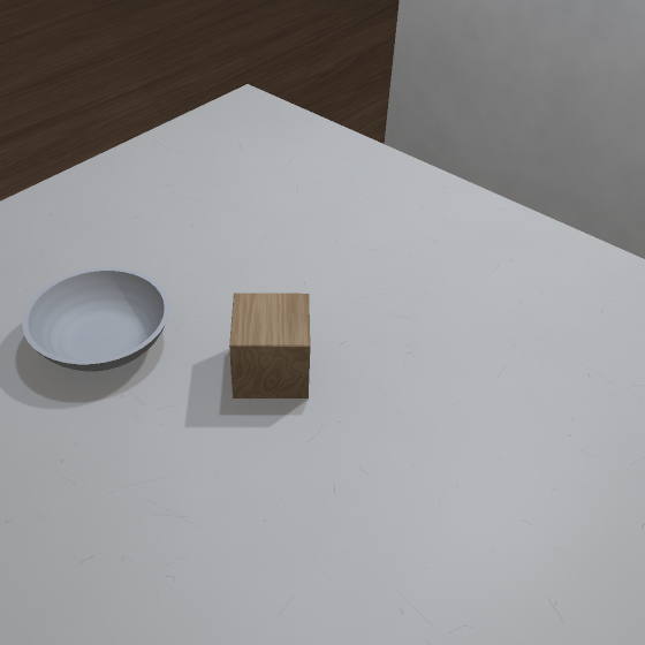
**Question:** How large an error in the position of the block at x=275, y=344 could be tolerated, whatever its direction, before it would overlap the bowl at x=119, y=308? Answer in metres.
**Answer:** 0.038

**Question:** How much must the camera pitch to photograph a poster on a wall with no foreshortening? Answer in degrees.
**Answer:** 43

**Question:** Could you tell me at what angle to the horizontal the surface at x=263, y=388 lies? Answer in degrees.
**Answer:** 90

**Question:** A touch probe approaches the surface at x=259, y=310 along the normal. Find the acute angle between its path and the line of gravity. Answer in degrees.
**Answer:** 0

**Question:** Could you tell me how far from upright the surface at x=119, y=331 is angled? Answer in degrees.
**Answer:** 90

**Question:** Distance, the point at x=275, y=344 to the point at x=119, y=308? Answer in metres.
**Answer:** 0.124

